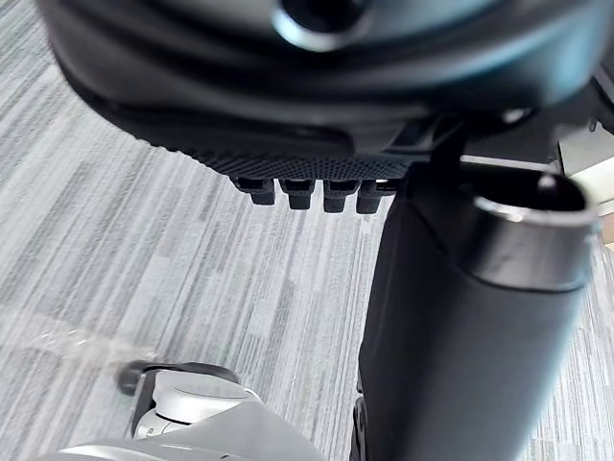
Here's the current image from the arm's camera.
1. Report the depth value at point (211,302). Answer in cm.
About 60.1 centimeters from the camera.
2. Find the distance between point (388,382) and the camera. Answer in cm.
It's about 5.3 centimeters away.
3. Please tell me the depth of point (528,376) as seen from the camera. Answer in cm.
Maybe 4.3 centimeters.
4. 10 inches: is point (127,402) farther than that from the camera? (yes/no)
yes
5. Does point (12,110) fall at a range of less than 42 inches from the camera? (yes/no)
yes
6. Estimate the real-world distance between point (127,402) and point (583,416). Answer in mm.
About 1577 millimeters.
